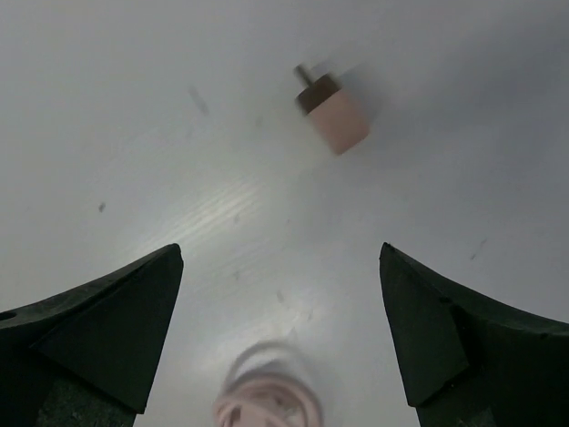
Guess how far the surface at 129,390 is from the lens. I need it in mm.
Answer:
105 millimetres
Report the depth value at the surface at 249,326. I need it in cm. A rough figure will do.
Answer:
29 centimetres
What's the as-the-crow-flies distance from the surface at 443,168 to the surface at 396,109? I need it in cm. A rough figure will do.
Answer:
5 centimetres
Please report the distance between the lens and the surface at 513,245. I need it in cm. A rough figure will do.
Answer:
25 centimetres
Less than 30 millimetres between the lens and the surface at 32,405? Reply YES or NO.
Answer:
NO
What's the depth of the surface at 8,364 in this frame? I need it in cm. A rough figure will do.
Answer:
6 centimetres
